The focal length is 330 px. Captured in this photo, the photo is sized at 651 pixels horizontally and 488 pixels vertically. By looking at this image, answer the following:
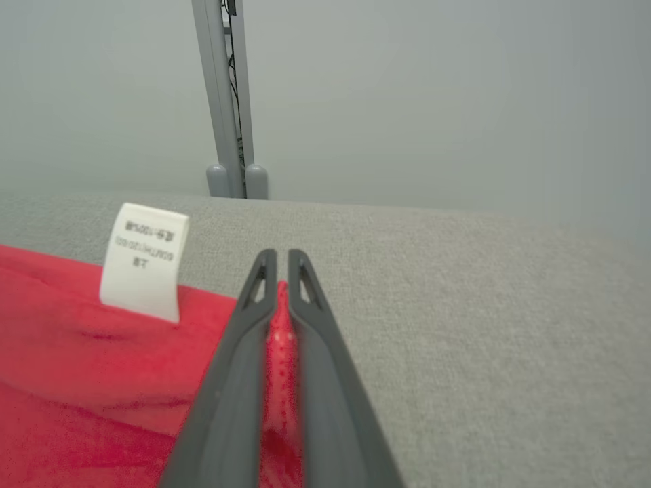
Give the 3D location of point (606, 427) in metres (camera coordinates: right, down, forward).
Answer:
(0.139, 0.091, 0.173)

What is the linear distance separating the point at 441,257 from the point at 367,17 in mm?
353

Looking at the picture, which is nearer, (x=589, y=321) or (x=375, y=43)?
(x=589, y=321)

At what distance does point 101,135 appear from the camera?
20.81 inches

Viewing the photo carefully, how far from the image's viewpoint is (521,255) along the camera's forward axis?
0.883 ft

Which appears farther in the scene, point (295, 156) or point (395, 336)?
point (295, 156)

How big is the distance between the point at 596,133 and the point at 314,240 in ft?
1.674

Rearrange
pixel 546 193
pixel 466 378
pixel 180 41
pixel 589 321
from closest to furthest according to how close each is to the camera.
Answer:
pixel 466 378
pixel 589 321
pixel 180 41
pixel 546 193

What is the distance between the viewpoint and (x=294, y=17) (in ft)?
1.413

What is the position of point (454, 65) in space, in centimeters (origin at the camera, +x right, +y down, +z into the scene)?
(17.5, -24.5, 46.8)

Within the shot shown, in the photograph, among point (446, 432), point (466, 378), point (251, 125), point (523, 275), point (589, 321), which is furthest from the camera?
point (251, 125)

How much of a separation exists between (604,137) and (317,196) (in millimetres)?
447

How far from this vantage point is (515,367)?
192 millimetres

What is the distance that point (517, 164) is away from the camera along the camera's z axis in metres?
0.561

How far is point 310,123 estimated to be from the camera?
20.81 inches

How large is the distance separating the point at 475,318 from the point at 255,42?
448mm

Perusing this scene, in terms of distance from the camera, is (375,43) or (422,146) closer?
(375,43)

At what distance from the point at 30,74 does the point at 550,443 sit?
0.742 metres

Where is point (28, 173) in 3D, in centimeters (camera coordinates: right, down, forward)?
(-59.1, -14.2, 58.1)

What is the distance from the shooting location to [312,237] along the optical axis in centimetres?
26.2

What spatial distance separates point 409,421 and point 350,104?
1.491 ft

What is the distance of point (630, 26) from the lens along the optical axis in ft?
1.406

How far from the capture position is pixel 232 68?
0.482 metres
